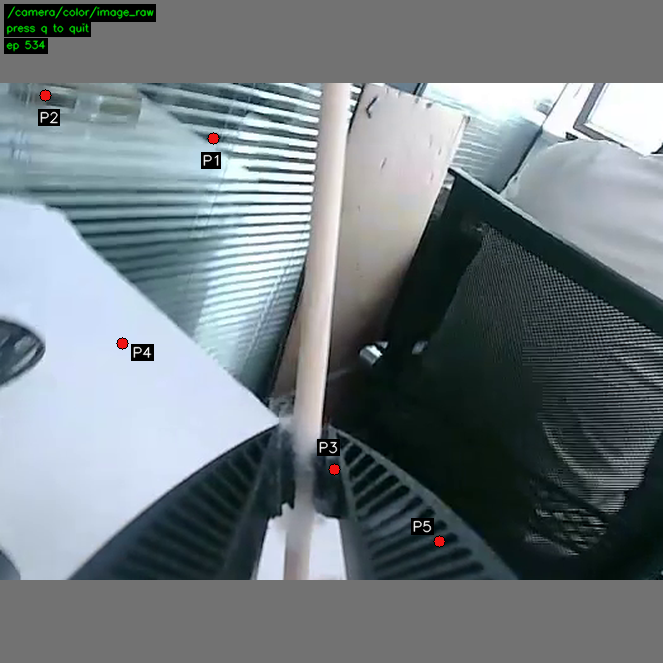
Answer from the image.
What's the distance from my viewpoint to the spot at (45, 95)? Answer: approximately 76.5 centimetres
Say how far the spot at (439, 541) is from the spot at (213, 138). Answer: approximately 99.2 centimetres
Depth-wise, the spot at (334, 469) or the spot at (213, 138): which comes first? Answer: the spot at (334, 469)
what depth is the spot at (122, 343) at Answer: approximately 60.9 centimetres
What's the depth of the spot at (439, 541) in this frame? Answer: approximately 9.4 centimetres
